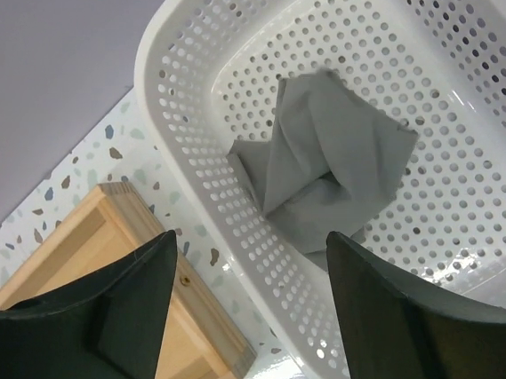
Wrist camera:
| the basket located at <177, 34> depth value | 287 mm |
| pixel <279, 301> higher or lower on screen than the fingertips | lower |
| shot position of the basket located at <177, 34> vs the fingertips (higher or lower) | higher |
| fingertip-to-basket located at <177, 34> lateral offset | 62 mm to the left |
